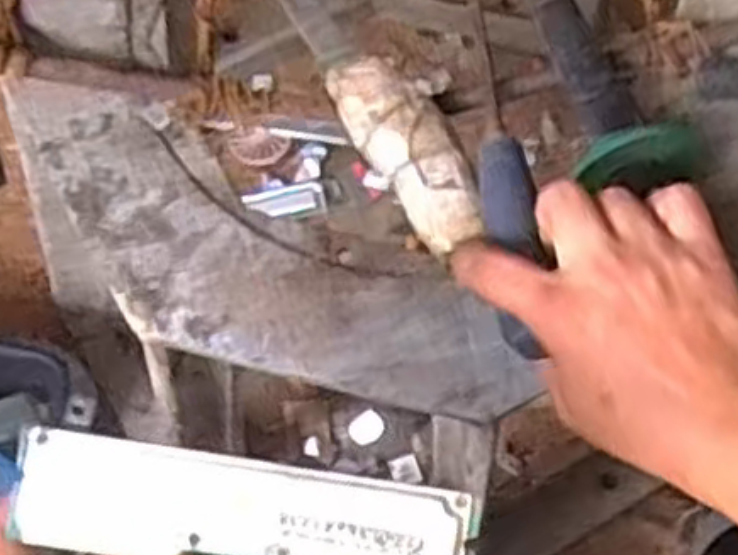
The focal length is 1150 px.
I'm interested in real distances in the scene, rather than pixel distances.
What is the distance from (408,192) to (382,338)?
7.0cm

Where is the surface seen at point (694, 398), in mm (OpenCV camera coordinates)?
(118, 44, 411)

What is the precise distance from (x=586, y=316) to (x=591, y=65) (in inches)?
6.82

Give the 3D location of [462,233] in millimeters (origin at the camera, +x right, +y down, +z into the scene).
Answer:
(42, -20, 523)

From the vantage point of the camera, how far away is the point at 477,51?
986 mm

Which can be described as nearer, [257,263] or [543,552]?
[257,263]

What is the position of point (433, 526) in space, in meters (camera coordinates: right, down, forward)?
(0.018, 0.071, 0.323)

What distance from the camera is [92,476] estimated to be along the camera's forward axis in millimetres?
330

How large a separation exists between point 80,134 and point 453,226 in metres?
0.183

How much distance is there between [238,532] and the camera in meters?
0.326

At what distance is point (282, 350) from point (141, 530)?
198 millimetres

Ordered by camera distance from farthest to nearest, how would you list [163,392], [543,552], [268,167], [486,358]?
[268,167] → [543,552] → [163,392] → [486,358]

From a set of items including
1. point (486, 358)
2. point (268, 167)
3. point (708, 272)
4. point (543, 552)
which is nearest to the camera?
point (708, 272)

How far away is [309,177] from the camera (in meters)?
0.931

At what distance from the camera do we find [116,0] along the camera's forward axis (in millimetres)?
584

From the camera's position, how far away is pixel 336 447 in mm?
868

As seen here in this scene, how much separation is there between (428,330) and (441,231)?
0.045 meters

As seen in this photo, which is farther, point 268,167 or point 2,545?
point 268,167

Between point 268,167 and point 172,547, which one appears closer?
point 172,547

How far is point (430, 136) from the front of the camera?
54.1cm

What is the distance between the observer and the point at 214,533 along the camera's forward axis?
0.327 metres

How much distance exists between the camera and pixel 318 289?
0.530 meters

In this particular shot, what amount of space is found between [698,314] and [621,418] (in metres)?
0.048
